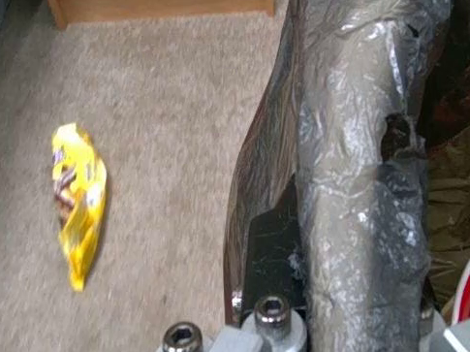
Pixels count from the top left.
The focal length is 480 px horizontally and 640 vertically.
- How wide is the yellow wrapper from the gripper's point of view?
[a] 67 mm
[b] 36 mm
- a
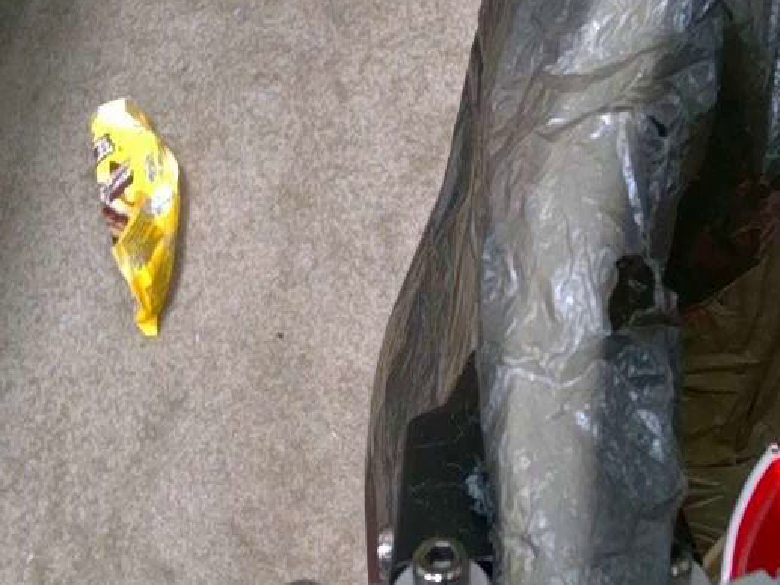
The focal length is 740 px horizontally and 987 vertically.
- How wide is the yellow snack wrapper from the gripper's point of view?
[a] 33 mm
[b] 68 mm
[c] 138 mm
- b
